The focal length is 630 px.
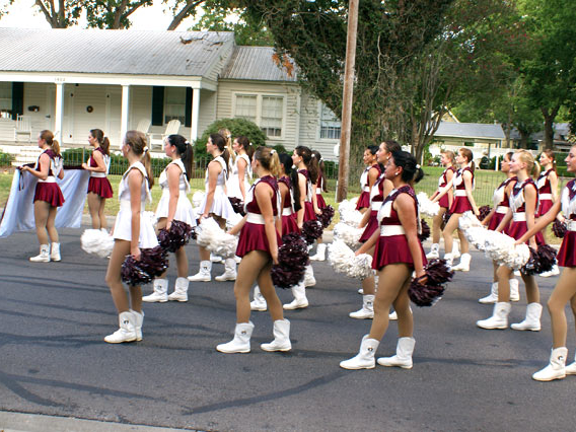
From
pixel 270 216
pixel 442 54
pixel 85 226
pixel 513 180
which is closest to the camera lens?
pixel 270 216

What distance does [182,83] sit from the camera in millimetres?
26507

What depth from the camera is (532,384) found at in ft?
17.3

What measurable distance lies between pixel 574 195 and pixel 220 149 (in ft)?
14.2

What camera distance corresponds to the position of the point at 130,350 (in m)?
5.63

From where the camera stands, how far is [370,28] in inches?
815

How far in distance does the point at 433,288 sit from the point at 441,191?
214 inches

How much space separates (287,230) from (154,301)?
72.7 inches

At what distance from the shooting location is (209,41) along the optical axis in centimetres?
3028

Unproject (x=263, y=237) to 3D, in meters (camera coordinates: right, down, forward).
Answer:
(-0.21, 0.19, 5.44)

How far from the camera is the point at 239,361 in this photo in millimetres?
5491

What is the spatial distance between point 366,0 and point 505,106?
45.7m

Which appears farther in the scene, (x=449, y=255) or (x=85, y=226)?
(x=85, y=226)

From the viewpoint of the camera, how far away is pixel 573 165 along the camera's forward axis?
5.34 meters

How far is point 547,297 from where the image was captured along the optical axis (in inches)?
335

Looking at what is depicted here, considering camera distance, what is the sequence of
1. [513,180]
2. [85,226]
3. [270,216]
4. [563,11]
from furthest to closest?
[563,11] > [85,226] > [513,180] > [270,216]

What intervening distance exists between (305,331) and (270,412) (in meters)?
2.13

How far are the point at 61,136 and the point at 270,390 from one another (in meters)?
25.2

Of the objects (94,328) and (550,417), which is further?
(94,328)

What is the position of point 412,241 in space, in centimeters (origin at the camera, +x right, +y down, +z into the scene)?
(98, 20, 502)

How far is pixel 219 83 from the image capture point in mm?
28993

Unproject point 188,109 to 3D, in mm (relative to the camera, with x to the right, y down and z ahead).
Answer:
(-4526, -4847, 28585)

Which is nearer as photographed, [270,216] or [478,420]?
[478,420]
